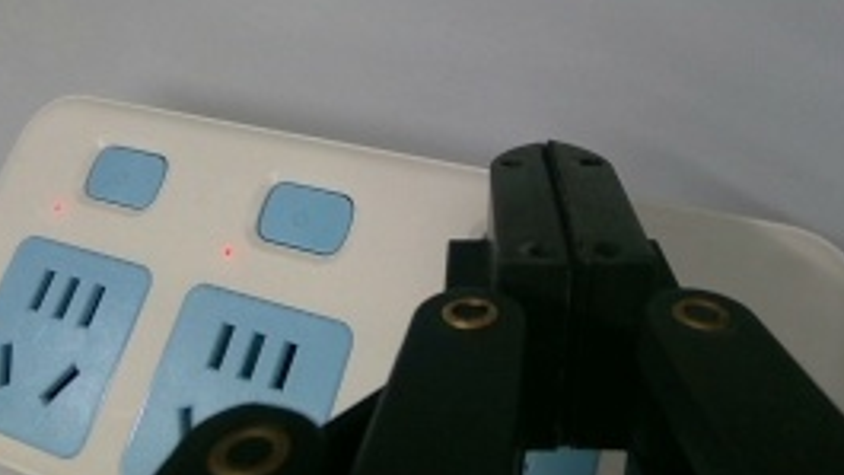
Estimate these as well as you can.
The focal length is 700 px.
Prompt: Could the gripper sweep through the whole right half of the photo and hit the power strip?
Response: no

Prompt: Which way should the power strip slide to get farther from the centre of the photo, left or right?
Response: left

